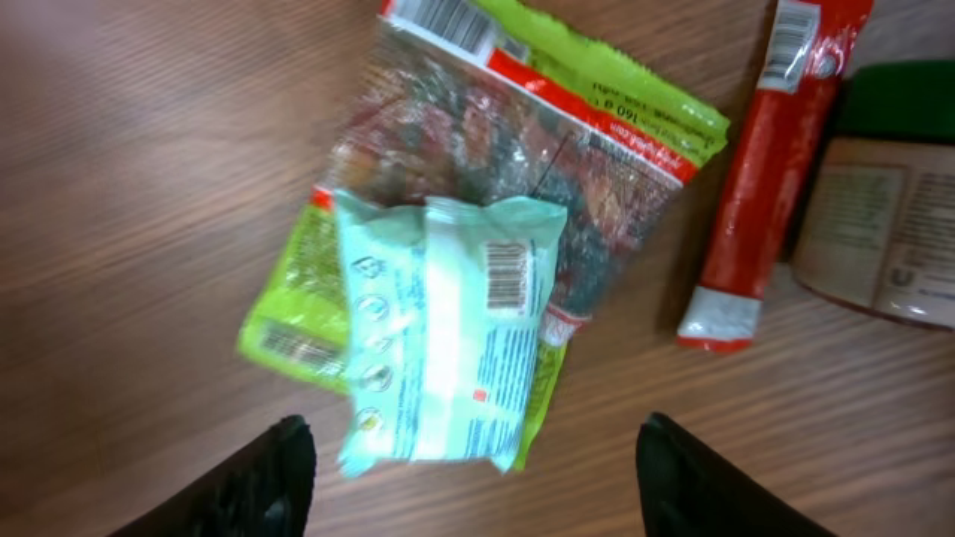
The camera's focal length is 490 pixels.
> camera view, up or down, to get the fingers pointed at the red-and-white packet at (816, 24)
Up
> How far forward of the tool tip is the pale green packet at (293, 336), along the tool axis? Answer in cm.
10.6 centimeters
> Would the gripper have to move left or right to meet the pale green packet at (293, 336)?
Left
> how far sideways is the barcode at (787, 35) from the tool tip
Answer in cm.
11.8 centimeters right
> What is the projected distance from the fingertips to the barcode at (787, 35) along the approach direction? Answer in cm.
13.4 centimeters
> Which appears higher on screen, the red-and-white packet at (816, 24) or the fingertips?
The red-and-white packet at (816, 24)
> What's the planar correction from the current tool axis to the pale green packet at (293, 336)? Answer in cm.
8.1 centimeters left, 4.7 centimeters down
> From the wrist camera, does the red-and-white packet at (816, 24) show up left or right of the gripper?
Right
